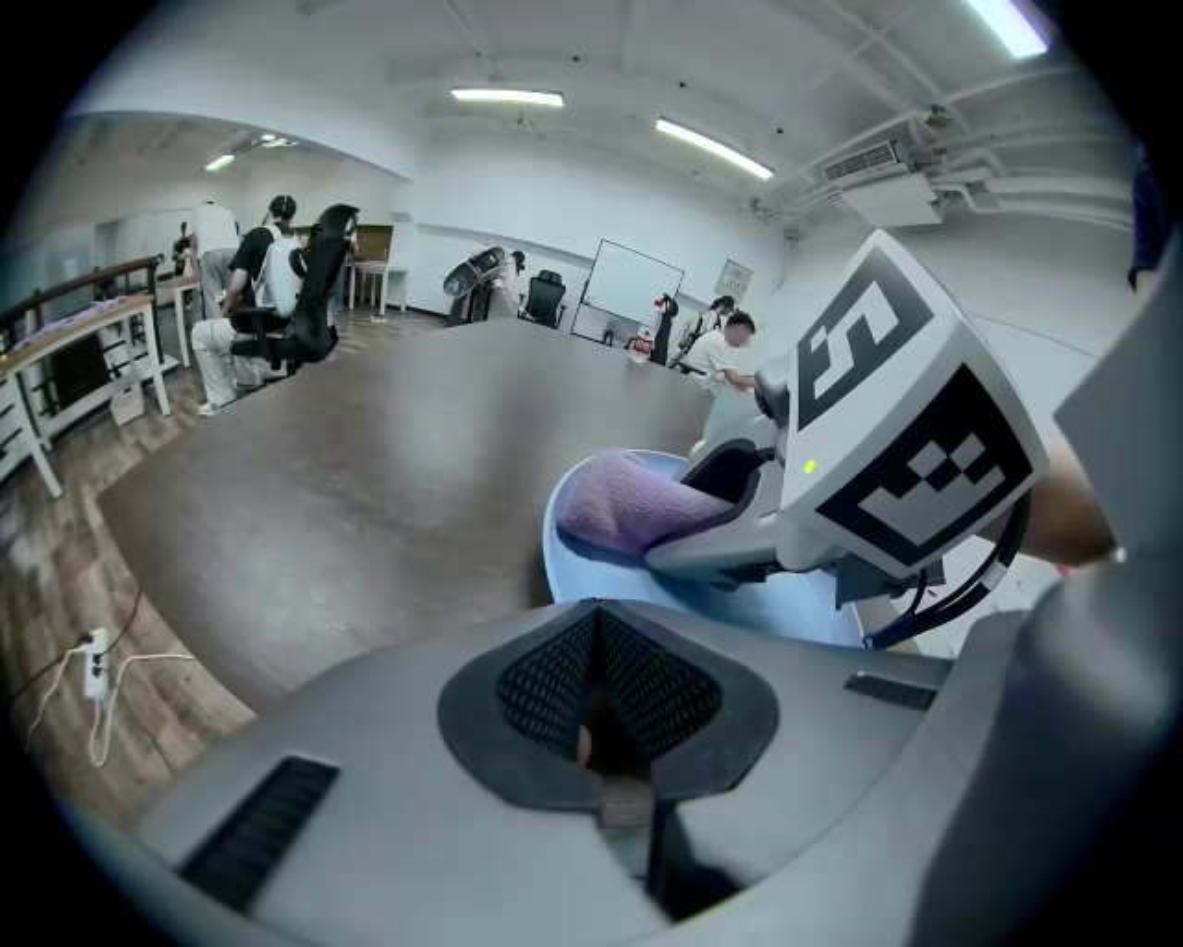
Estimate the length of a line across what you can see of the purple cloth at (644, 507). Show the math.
Actual size ≈ 5.2 cm
Opposite edges: (622, 552), (659, 477)
Size in pixels = √((659 - 622)² + (552 - 477)²) = 84 px
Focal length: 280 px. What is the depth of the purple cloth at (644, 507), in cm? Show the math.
Distance = focal length × actual size / size in pixels = 280 × 5.2 / 84 = 17.3 cm
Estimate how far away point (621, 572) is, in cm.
16.9
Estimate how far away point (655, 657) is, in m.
0.08
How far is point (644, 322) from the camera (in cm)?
397.3
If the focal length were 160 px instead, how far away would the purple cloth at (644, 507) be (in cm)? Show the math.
Distance = focal length × actual size / size in pixels = 160 × 5.2 / 84 = 9.9 cm
